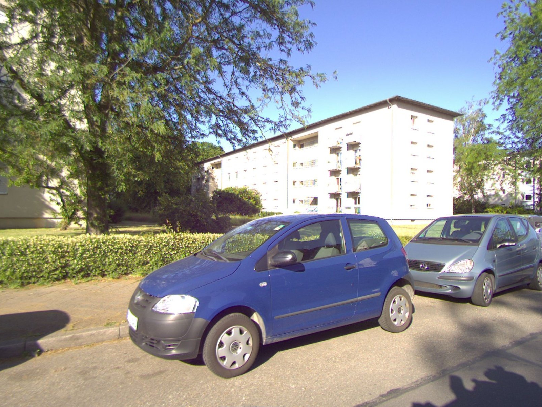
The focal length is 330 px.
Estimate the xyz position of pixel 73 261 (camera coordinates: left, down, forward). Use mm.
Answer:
(3960, 1114, 6503)

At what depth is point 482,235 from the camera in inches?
248

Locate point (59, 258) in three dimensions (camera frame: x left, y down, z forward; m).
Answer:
(4.15, 1.03, 6.35)

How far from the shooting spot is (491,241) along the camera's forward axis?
639 centimetres

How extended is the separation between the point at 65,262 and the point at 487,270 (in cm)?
810

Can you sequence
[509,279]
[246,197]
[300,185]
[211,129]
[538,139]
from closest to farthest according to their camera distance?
[509,279], [211,129], [538,139], [246,197], [300,185]

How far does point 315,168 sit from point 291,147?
5612 mm

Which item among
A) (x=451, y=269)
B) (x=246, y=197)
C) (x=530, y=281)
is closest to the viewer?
(x=451, y=269)

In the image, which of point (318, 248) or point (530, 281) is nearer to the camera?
point (318, 248)

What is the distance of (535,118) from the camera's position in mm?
30633

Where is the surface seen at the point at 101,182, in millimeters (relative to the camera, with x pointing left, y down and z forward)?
(5276, -632, 10154)

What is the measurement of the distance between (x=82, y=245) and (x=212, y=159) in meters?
70.1

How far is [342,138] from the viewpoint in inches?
1567

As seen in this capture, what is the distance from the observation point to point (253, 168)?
59.6 m

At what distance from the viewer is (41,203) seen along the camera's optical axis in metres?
18.2

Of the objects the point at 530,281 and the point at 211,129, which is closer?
the point at 530,281

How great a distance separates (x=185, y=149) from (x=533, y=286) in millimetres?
12853

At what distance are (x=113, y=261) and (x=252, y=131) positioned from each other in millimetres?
6479

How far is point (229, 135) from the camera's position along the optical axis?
41.0 ft

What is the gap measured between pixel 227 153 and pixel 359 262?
2588 inches

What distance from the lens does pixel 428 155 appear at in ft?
128

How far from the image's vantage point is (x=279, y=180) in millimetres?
52529

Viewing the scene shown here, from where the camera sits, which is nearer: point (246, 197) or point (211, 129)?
point (211, 129)
